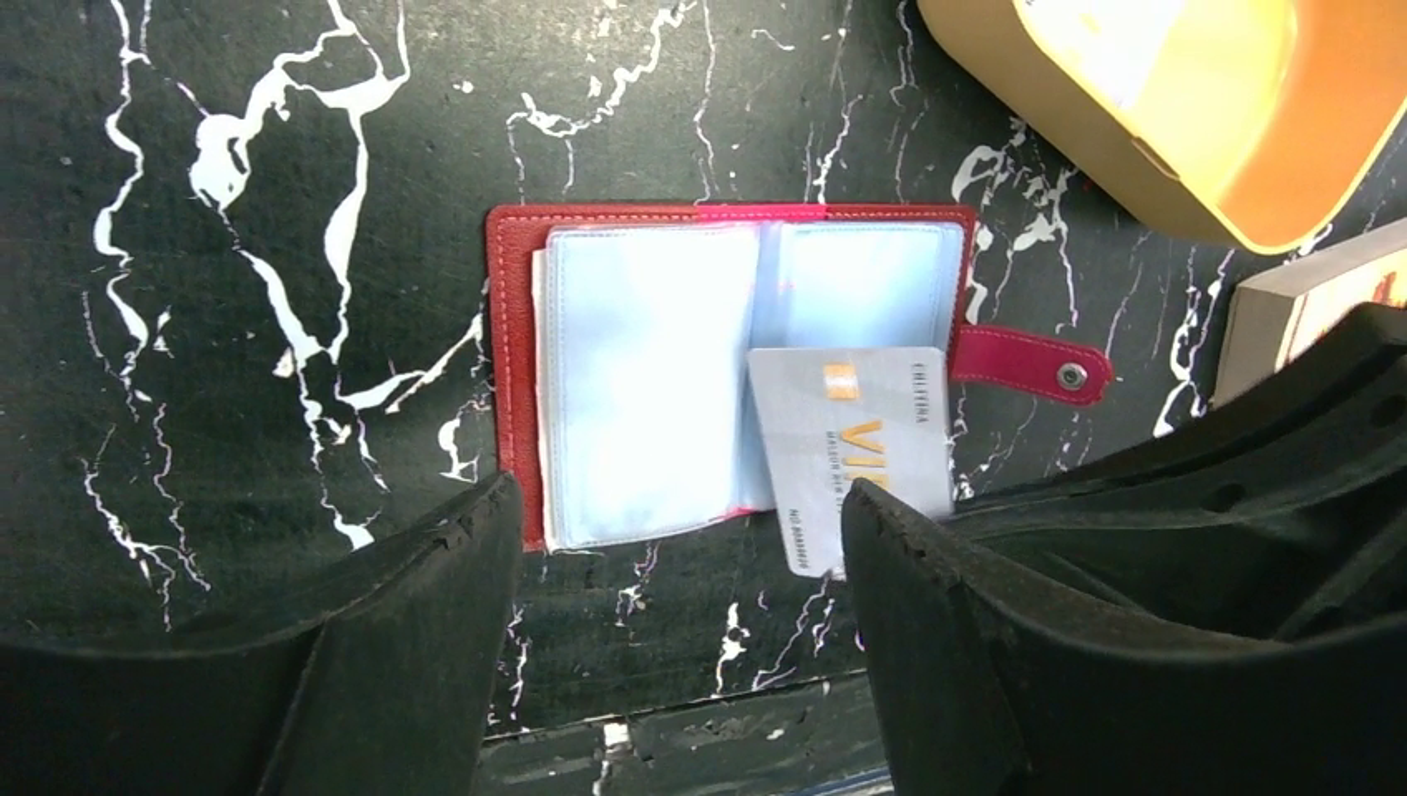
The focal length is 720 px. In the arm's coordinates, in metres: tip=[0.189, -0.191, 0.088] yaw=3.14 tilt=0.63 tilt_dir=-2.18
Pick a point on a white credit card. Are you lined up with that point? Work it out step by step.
White credit card: at (851, 402)
Spot straight below the gripper: (597, 394)
Gap right in the image ≈ 0.064 m
Gap up in the image ≈ -0.001 m
Image right, in the arm's axes = (cos(yaw), sin(yaw)) = (cos(3.14), sin(3.14)) = (-1.000, 0.002)
Image up, in the arm's axes = (-sin(yaw), cos(yaw)) = (-0.002, -1.000)
Move = gap right × image right + gap up × image up = 0.064 × (-1.000, 0.002) + (-0.001) × (-0.002, -1.000) = (-0.064, 0.001) m
New position = tip + move = (0.189, -0.191) + (-0.064, 0.001) = (0.125, -0.190) m
Length of the move = √((-0.064)² + 0.001²) = 0.064 m
Lined up (within 0.02 m)? 0.064 ≥ 0.02, so no
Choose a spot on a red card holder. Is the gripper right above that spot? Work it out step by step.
Red card holder: at (1062, 372)
Spot straight below the gripper: (597, 394)
Gap right in the image ≈ 0.159 m
Gap up in the image ≈ -0.008 m (as if seen from straight overhead; perspective puts the point's pixel above the landing spot)
Image right, in the arm's axes = (cos(yaw), sin(yaw)) = (cos(3.14), sin(3.14)) = (-1.000, 0.002)
Image up, in the arm's axes = (-sin(yaw), cos(yaw)) = (-0.002, -1.000)
Move = gap right × image right + gap up × image up = 0.159 × (-1.000, 0.002) + (-0.008) × (-0.002, -1.000) = (-0.159, 0.008) m
New position = tip + move = (0.189, -0.191) + (-0.159, 0.008) = (0.030, -0.183) m
Length of the move = √((-0.159)² + 0.008²) = 0.159 m
Lined up (within 0.02 m)? 0.159 ≥ 0.02, so no
